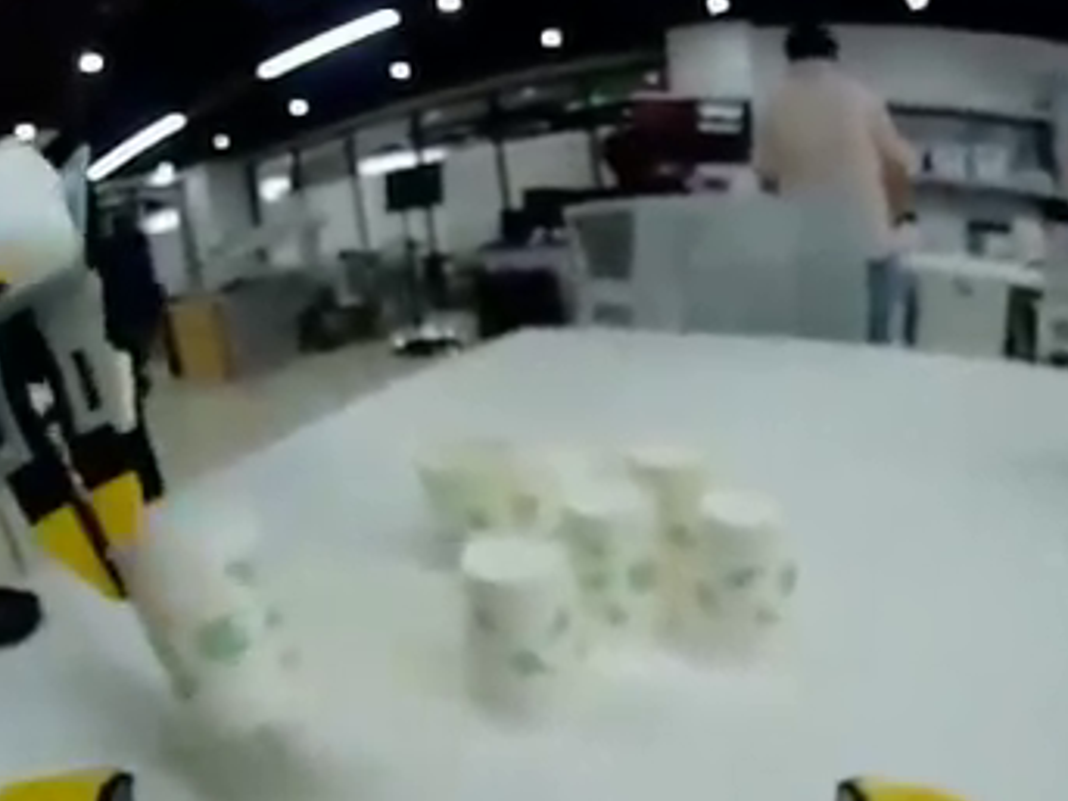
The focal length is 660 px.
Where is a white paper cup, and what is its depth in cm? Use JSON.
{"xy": [521, 640], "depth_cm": 29.9}
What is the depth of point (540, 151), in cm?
474.6
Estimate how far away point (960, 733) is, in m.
0.244
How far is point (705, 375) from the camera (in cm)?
87.7
